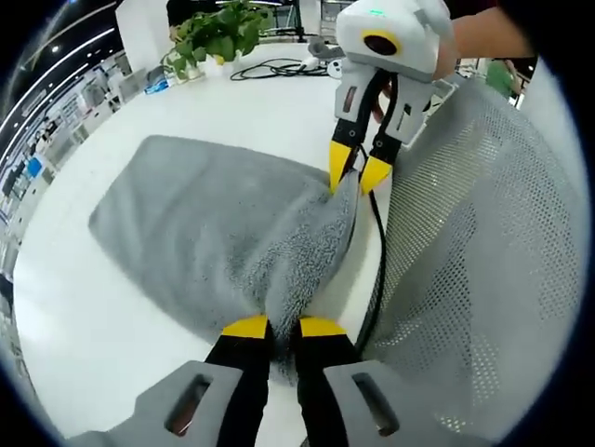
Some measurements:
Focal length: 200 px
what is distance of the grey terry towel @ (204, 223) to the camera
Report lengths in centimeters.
It's 16 centimeters away.

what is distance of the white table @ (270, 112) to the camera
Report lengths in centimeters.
It's 30 centimeters away.

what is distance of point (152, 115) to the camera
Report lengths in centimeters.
It's 38 centimeters away.

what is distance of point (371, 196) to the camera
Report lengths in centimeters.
It's 20 centimeters away.

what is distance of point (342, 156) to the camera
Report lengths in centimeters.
It's 16 centimeters away.

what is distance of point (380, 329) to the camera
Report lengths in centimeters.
It's 13 centimeters away.

